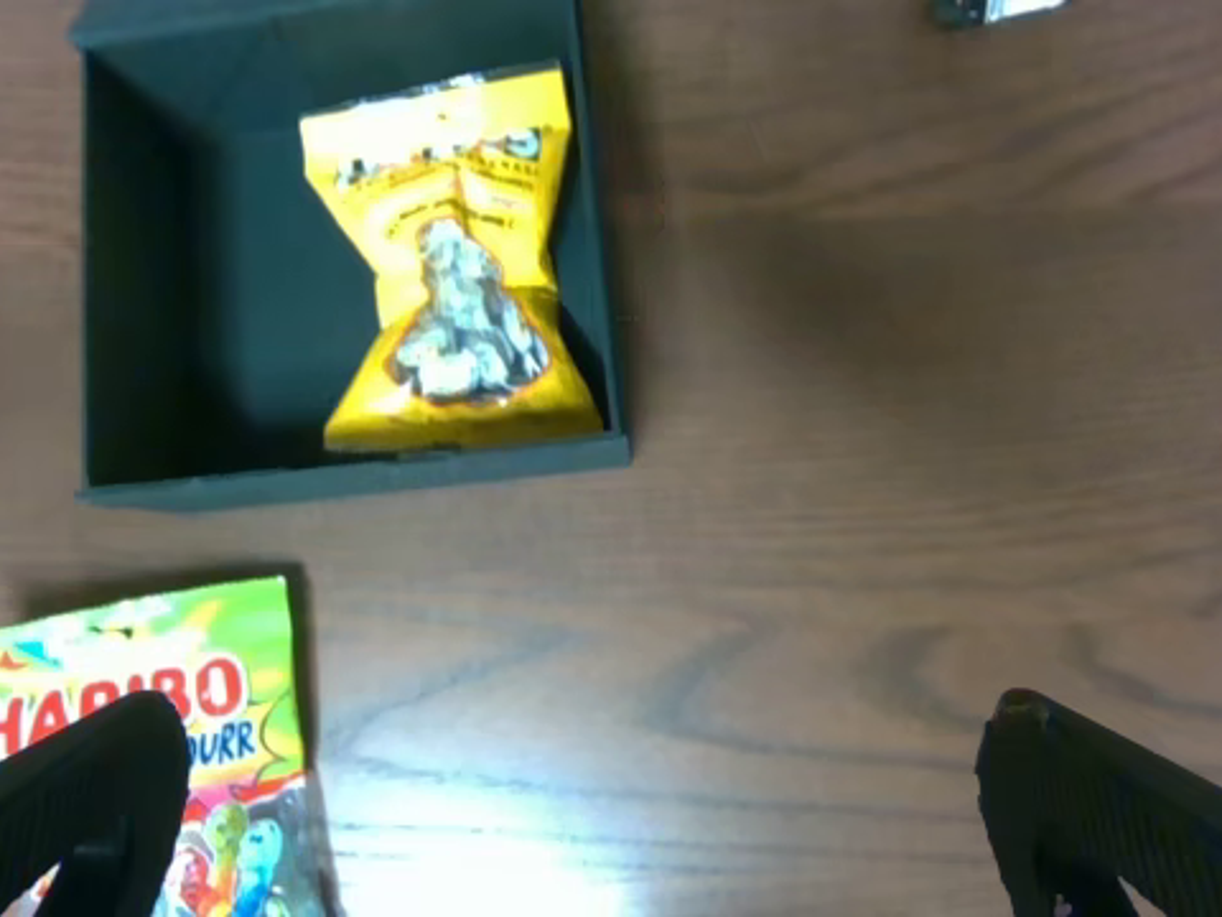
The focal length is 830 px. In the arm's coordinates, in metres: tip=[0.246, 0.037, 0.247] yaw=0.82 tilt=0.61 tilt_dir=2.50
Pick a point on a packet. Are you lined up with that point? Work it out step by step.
Packet: pixel (434, 161)
Where the gripper would land if lowered vertically: (623, 643)
Offset right in the image: about -0.076 m
Offset up in the image: about 0.192 m
Image right, in the arm's axes = (cos(yaw), sin(yaw)) = (cos(0.82), sin(0.82)) = (0.682, 0.731)
Image up, in the arm's axes = (-sin(yaw), cos(yaw)) = (-0.731, 0.682)
Move = offset right * image right + offset up * image up = -0.076 * (0.682, 0.731) + 0.192 * (-0.731, 0.682) = (-0.192, 0.075) m
Target = tip + move = (0.246, 0.037) + (-0.192, 0.075) = (0.054, 0.112) m
Distance to move = sqrt((-0.192)^2 + 0.075^2) = 0.206 m
Lined up (within 0.02 m)? 0.206 >= 0.02, so no
